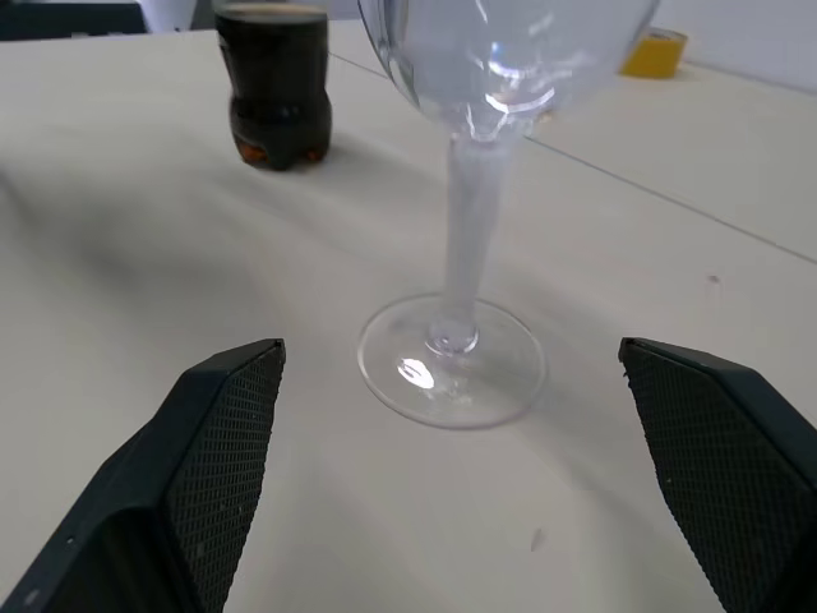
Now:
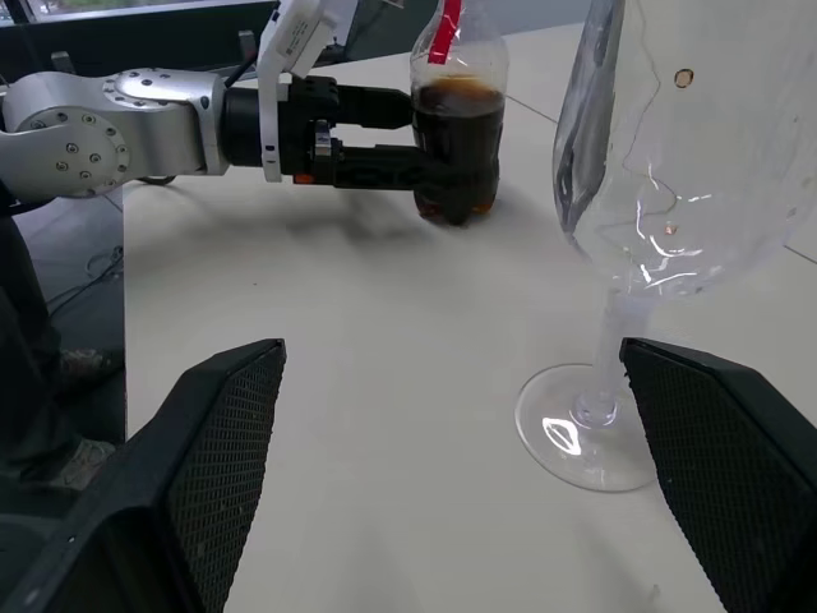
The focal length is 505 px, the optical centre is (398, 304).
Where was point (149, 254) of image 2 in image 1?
out of view
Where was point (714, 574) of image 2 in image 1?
on the gripper
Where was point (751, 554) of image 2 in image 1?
on the gripper
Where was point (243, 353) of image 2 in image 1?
on the gripper
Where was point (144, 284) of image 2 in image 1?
out of view
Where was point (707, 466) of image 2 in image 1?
on the gripper
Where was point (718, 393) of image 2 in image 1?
on the gripper
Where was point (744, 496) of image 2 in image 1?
on the gripper
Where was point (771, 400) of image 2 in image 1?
on the gripper
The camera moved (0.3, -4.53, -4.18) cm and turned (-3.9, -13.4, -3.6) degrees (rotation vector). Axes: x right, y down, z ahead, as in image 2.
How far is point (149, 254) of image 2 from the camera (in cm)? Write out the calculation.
Same point in image 1: out of view, so can't triangulate
Depth: about 36.3 cm
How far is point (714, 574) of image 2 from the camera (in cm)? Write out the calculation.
Same point in image 1: it moves with the camera, so can't triangulate
Depth: about 7.3 cm
